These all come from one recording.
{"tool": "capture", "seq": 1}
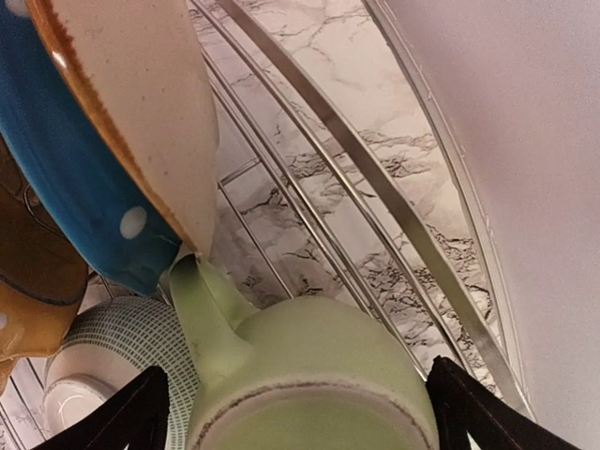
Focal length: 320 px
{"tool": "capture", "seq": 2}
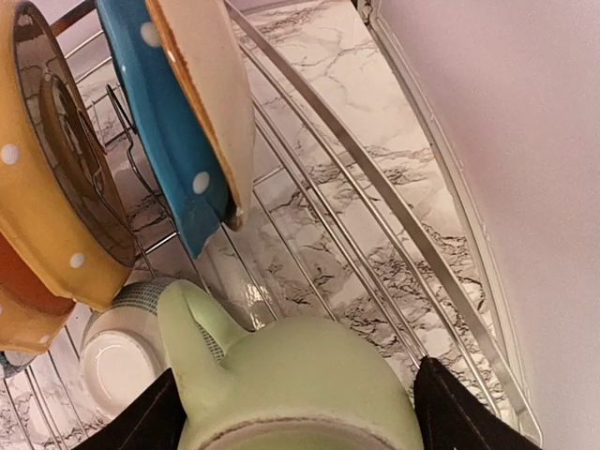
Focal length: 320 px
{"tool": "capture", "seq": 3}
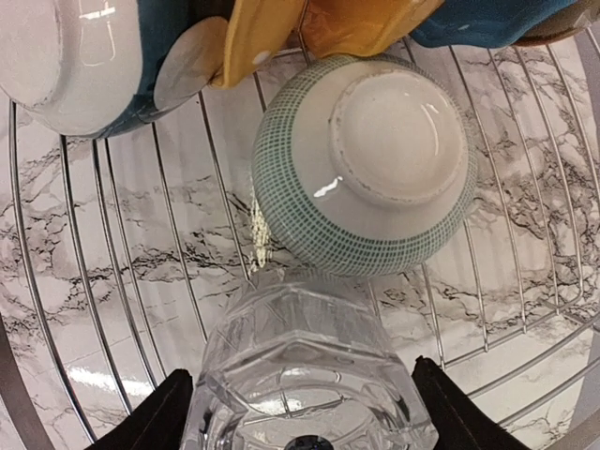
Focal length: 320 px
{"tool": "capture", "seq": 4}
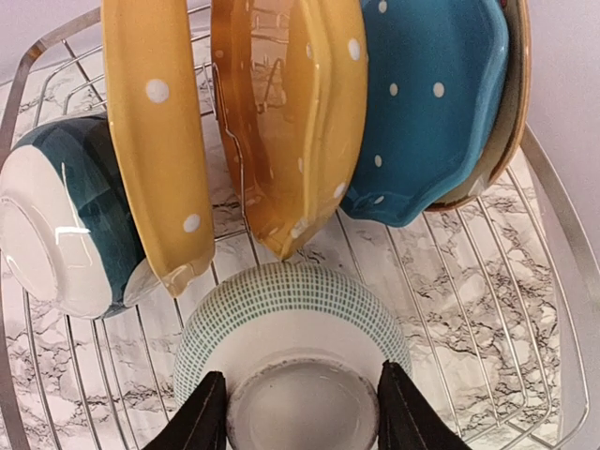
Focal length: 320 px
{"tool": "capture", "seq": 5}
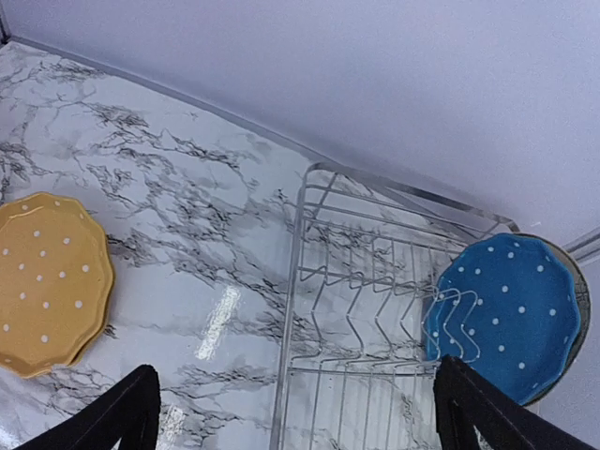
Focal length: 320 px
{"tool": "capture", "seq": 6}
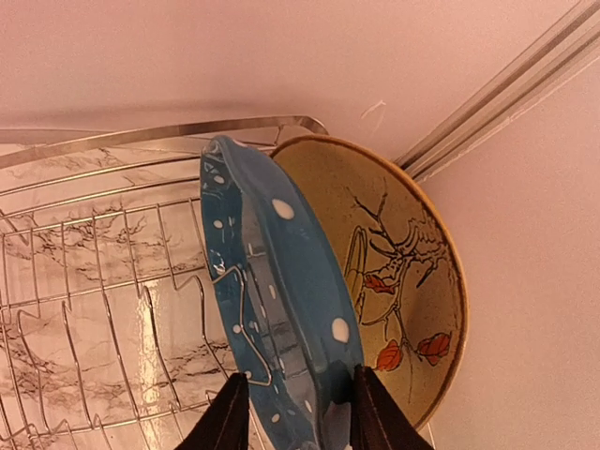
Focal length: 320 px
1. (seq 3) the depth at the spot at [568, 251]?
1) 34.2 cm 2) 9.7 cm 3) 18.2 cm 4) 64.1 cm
3
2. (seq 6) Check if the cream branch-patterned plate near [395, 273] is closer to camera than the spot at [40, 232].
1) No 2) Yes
2
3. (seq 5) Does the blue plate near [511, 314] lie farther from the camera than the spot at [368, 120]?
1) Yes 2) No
2
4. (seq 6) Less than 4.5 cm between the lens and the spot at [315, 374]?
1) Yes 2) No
2
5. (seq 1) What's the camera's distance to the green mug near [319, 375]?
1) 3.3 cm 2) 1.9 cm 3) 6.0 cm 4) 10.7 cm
3
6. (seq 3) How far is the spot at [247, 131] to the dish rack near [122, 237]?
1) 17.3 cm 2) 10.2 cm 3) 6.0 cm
2
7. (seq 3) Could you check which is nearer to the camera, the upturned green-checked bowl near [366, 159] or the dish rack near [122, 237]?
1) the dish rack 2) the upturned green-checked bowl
2
